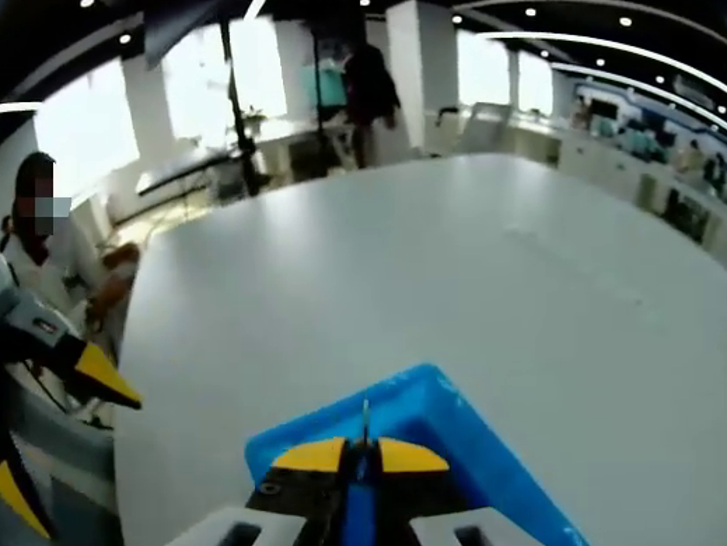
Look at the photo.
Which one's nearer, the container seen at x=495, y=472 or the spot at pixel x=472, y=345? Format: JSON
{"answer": "container seen at x=495, y=472"}

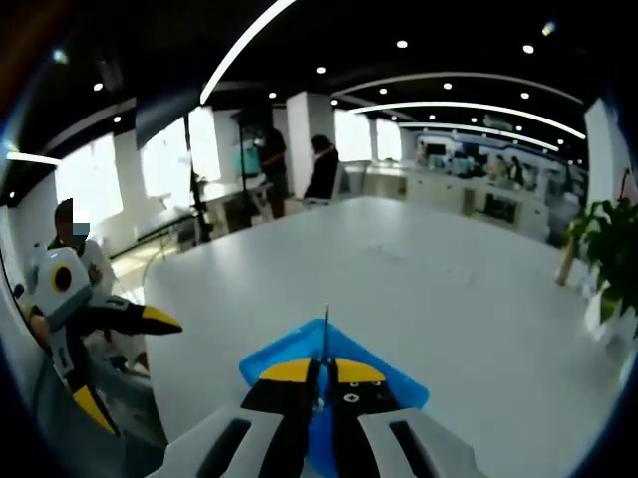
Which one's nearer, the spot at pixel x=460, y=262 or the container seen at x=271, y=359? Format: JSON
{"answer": "container seen at x=271, y=359"}

